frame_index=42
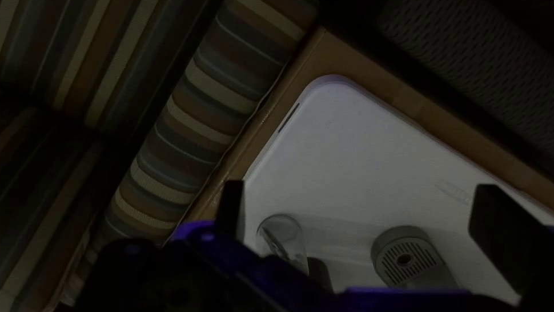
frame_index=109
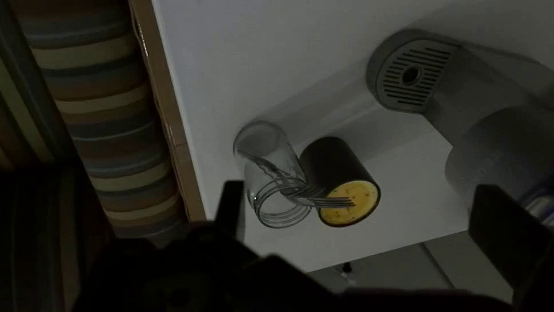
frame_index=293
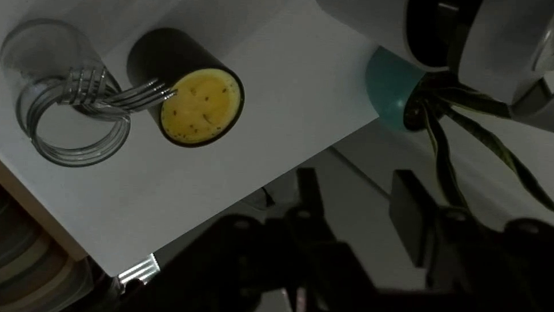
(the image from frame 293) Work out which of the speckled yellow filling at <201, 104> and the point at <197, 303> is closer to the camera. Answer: the point at <197, 303>
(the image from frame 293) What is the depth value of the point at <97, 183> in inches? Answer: approx. 19.5 in
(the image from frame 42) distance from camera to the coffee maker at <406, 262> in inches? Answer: approx. 28.1 in
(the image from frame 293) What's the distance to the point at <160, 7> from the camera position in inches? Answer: approx. 16.3 in
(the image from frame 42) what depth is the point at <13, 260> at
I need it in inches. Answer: approx. 27.2 in
